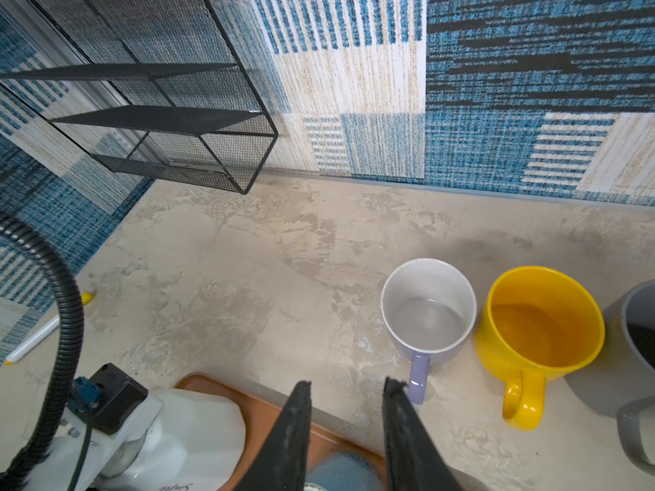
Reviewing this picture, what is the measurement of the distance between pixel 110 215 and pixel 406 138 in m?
0.660

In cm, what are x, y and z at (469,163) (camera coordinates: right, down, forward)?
(21.5, -11.6, 40.0)

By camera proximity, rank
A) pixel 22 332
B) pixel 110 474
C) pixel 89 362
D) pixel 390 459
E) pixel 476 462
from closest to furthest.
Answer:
pixel 390 459 < pixel 110 474 < pixel 476 462 < pixel 89 362 < pixel 22 332

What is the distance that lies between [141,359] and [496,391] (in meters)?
0.462

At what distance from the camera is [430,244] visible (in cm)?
37.9

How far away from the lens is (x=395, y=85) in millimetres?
357

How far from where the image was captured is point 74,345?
17.2 cm

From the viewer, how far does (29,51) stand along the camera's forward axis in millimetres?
512

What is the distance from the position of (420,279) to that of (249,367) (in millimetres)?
239

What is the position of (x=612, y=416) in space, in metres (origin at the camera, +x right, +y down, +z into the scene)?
(0.257, 0.144, 0.232)

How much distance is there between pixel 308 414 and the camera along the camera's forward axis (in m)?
0.088

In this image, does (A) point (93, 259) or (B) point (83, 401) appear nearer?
(B) point (83, 401)

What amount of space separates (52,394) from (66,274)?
7.1 centimetres

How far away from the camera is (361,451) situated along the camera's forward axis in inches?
11.10

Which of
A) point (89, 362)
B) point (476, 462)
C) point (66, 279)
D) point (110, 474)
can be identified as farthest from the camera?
point (89, 362)

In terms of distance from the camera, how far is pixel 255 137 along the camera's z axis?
1.576 feet

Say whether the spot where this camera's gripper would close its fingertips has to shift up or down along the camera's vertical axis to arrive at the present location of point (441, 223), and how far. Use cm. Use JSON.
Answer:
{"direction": "up", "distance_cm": 8.0}

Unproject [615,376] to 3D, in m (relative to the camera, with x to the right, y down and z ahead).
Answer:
(0.218, 0.093, 0.194)

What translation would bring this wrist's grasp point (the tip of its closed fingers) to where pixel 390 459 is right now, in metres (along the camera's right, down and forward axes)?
(0.013, 0.009, -0.015)

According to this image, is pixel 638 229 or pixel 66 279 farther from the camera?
pixel 638 229

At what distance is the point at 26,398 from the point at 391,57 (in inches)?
26.76

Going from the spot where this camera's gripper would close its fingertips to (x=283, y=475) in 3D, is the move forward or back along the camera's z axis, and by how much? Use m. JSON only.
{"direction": "back", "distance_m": 0.034}

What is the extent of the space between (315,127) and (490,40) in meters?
0.265

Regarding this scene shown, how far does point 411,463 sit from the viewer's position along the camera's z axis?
0.061 metres

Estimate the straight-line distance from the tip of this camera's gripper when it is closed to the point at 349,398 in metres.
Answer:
0.245

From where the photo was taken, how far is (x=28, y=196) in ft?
1.769

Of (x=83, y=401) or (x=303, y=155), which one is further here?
(x=303, y=155)
